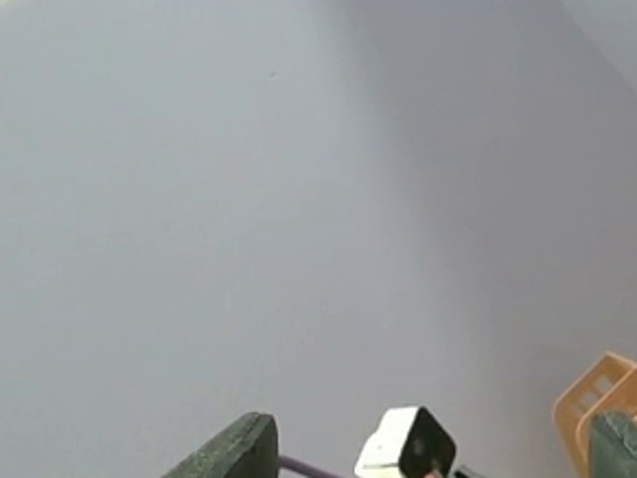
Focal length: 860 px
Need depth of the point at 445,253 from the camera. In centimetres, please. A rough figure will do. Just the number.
88

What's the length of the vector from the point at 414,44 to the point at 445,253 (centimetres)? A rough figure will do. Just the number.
21

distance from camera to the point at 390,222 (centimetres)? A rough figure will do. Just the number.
87

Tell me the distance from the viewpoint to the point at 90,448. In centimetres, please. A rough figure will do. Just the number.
80

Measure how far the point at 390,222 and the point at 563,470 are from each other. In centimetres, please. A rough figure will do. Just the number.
32

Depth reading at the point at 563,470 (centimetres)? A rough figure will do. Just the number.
86

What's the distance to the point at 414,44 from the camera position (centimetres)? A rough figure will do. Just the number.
90

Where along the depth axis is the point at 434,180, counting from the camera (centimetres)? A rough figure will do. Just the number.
89

